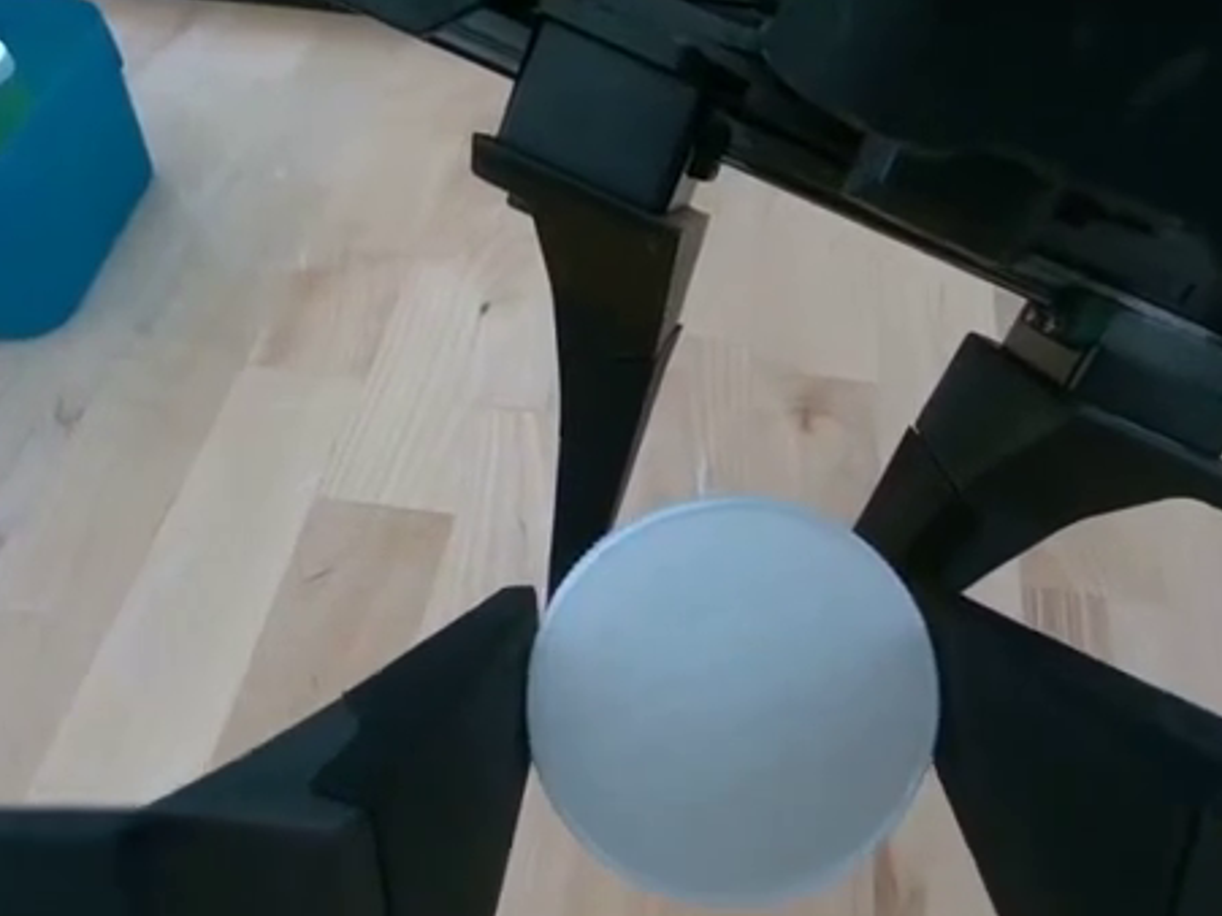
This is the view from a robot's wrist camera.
From the image, the width of the round white cap at [735, 662] is estimated at 0.044 m.
From the look of it, the round white cap at [735, 662] is 0.094 m from the camera.
